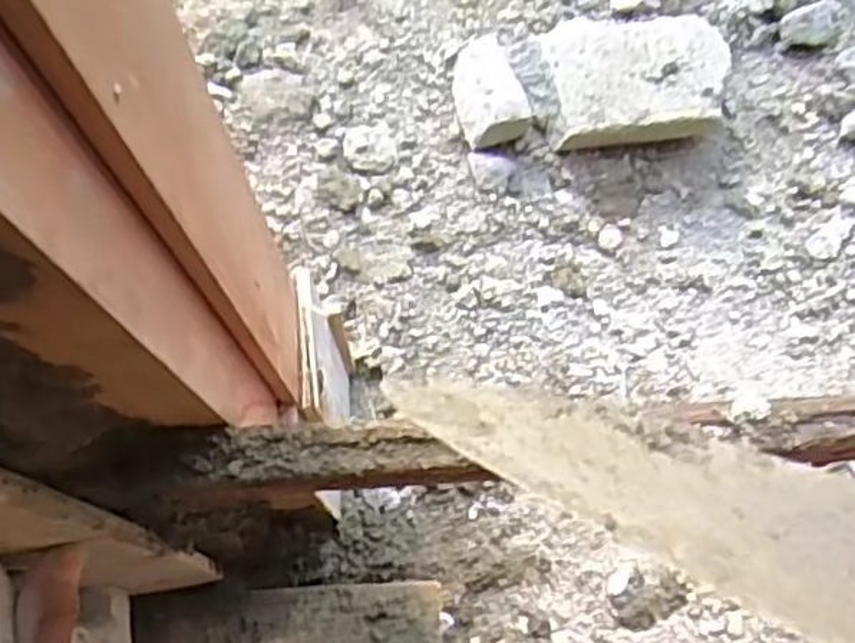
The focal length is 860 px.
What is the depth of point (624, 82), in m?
0.713
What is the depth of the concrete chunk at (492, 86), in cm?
74.3
